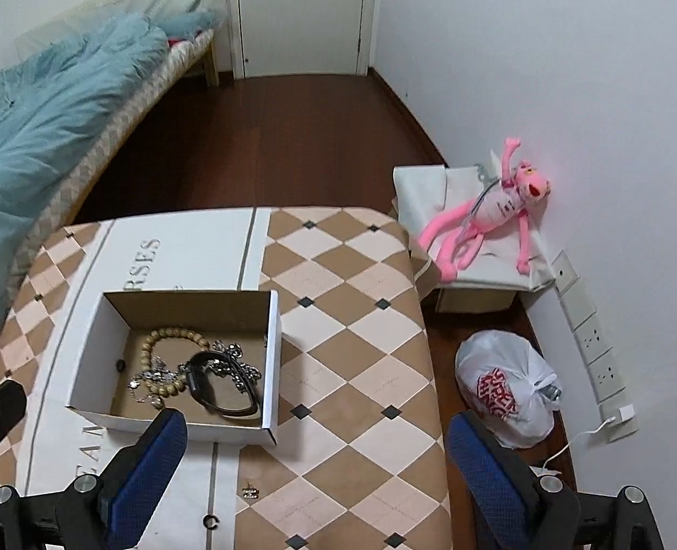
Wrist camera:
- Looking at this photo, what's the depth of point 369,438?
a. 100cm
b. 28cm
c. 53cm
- b
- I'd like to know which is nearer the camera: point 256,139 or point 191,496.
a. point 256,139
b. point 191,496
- b
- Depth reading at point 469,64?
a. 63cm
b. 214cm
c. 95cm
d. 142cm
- c
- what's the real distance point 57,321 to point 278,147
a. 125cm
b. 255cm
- a
